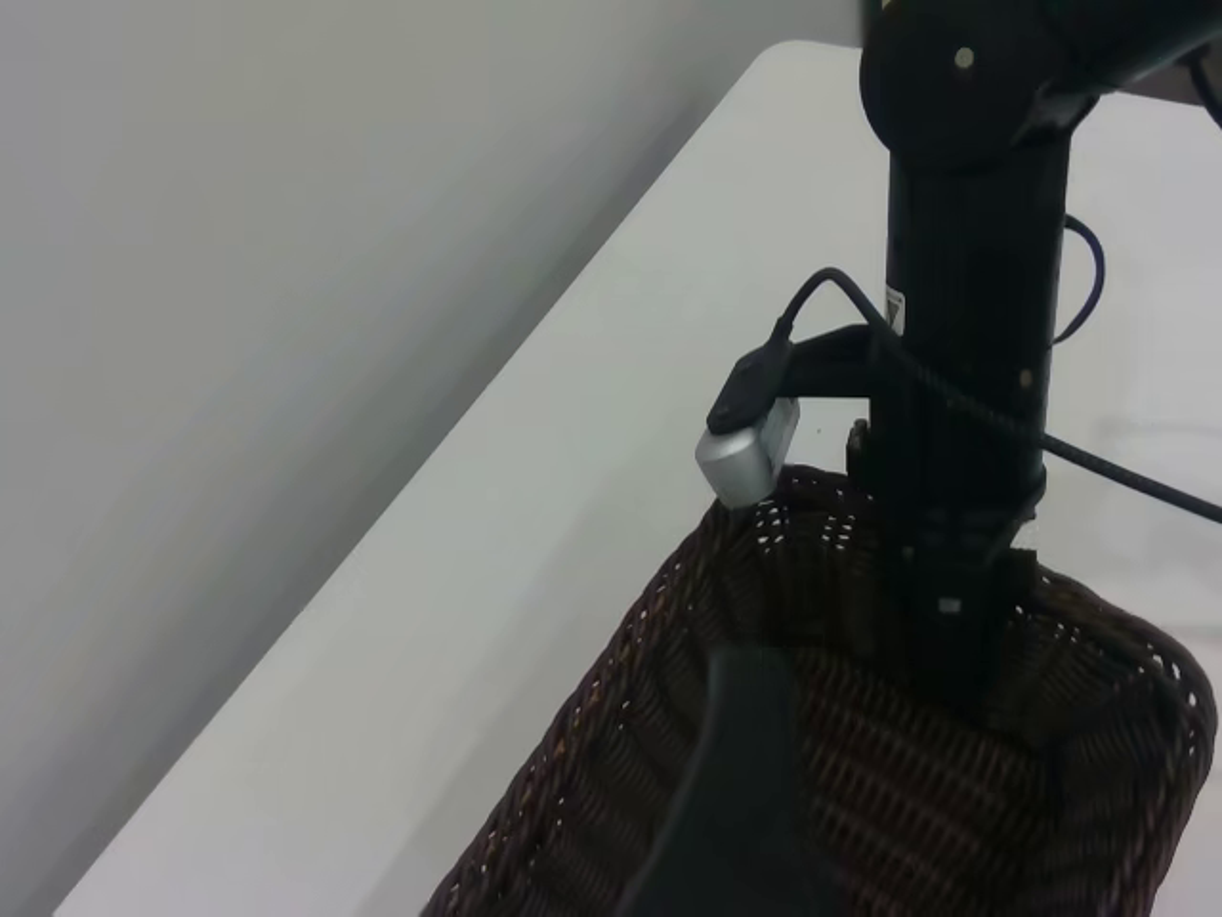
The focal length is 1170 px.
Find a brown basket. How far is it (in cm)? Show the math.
Position in the image: (1041, 810)
Opposite edges: (820, 472), (820, 849)
Size in the image = 849 - 472 = 377 px
Physical size ~ 18.2 cm
Depth = focal length * physical size / size in the image = 1170 * 18.2 / 377 = 56.5 cm
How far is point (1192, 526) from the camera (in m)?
0.624
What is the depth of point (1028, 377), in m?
0.425
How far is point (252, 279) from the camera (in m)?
0.680
